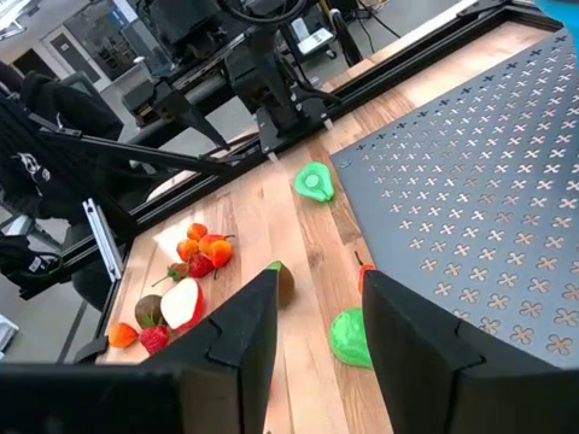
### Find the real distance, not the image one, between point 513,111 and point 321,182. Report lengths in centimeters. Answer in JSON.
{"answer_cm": 29}

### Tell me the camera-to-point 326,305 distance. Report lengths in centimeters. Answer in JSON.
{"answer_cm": 38}

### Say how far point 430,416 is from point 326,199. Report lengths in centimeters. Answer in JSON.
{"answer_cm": 43}

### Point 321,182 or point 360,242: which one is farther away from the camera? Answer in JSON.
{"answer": "point 321,182"}

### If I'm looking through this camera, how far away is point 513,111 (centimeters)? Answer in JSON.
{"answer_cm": 23}

